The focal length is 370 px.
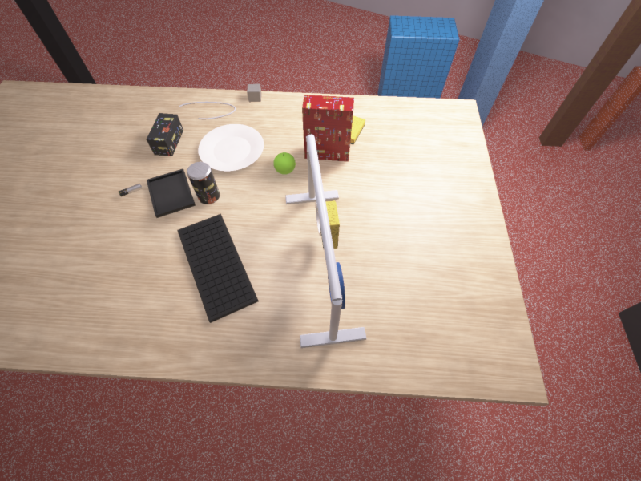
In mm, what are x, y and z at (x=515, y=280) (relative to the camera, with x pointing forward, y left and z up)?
(979, -522, -106)

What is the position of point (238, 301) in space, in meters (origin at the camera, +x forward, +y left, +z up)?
(0.931, 0.209, -0.154)

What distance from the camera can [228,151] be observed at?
1214 millimetres

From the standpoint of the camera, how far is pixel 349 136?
1.105 meters

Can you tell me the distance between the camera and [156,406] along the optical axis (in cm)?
152.3

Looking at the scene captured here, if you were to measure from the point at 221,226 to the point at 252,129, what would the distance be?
39.9cm

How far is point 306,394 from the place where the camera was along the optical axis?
1.550 meters

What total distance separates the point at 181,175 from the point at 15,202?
49.3 centimetres

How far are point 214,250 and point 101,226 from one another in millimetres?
358

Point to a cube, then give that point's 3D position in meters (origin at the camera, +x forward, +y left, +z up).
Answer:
(254, 92), at (1.313, 0.237, 0.531)

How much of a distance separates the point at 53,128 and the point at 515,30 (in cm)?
204.2

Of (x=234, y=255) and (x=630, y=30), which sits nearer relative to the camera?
(x=234, y=255)

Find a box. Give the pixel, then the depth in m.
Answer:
[165, 135], 1.160 m

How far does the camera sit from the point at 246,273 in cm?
97.1

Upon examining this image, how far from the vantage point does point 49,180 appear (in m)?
1.152

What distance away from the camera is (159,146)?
1.171 metres

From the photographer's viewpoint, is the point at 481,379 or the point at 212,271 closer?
the point at 481,379

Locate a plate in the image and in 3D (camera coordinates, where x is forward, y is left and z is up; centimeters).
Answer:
[231,147], at (122.4, 29.9, 31.2)

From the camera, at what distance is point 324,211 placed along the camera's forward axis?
2.563 ft
